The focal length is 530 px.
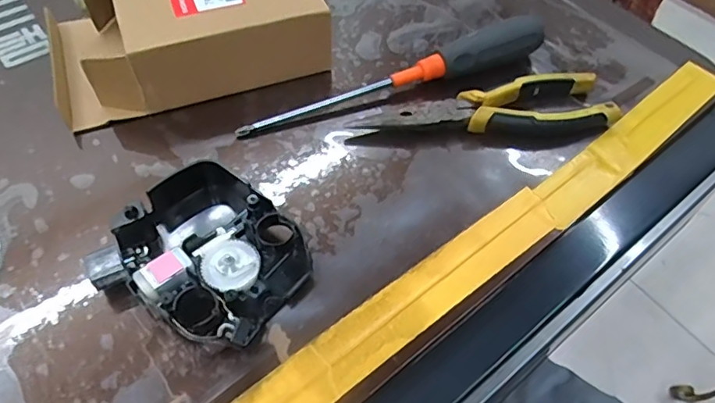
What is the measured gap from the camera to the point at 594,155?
15.18 inches

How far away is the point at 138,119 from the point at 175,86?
4.0cm

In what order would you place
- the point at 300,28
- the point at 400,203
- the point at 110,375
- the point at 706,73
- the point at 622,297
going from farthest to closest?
1. the point at 622,297
2. the point at 706,73
3. the point at 300,28
4. the point at 400,203
5. the point at 110,375

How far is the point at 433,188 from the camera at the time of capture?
0.364m

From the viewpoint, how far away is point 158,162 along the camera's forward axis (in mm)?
373

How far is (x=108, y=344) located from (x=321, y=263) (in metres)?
0.128

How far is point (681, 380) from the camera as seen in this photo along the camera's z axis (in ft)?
3.705

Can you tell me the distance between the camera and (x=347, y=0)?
0.495 metres

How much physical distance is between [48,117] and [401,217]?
272 mm

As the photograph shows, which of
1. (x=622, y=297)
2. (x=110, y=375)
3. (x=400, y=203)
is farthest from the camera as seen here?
(x=622, y=297)

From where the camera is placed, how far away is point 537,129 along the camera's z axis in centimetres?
38.6

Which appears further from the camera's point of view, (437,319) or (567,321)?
(567,321)

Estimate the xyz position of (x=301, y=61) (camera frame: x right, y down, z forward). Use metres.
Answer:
(-0.043, -0.109, 0.415)

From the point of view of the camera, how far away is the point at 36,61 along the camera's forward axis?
43.2 centimetres

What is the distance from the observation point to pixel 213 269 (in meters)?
0.303

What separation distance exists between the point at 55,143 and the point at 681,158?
0.468 meters

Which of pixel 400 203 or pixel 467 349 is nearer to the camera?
pixel 467 349

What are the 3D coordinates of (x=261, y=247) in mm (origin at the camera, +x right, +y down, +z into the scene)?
(-57, 27, 315)

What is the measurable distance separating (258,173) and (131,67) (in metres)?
0.113

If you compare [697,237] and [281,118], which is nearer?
[281,118]

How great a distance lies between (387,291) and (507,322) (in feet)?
0.260

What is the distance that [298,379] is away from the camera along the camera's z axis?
0.285 metres

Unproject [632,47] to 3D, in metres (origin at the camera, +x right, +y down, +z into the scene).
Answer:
(0.241, -0.135, 0.467)
